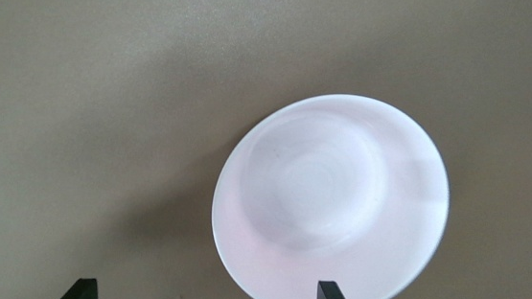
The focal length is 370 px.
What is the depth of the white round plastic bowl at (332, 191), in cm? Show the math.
Real size: about 12.9 cm
Edges: (211, 220), (447, 190)
Apparent size = sqrt((447 - 211)^2 + (220 - 190)^2) = 238 px
Depth = focal length * real size / apparent size = 370 * 12.9 / 238 = 20.1 cm
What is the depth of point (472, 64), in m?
0.209
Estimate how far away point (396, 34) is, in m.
0.203
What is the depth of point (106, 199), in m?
0.216
